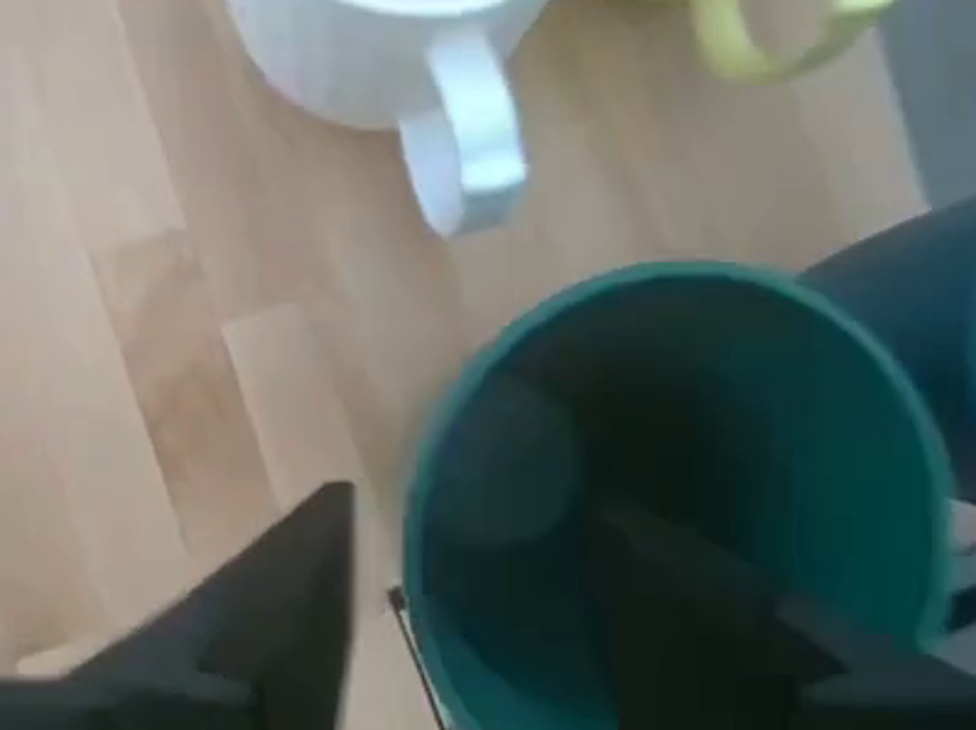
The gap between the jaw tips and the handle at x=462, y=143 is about 8.6cm.
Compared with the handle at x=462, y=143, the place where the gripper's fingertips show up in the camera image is lower.
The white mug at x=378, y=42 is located 10.5cm from the end effector's fingertips.
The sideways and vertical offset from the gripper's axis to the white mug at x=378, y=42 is 1.1cm left and 6.9cm up.
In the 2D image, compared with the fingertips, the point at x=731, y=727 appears lower.
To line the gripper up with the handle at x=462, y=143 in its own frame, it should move 0.5cm right and 5.0cm up.
